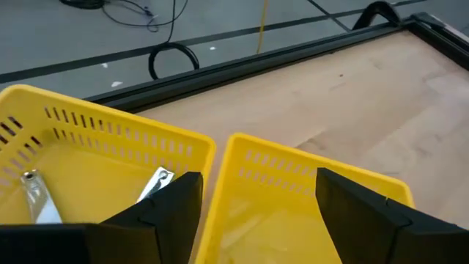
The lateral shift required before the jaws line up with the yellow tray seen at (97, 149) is 13 centimeters left.
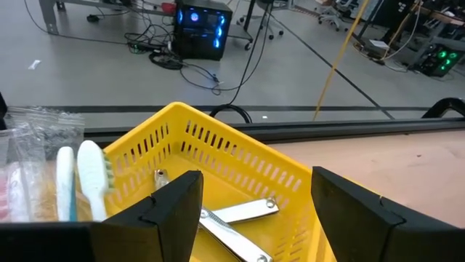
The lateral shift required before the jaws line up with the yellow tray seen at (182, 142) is 6 centimeters left.
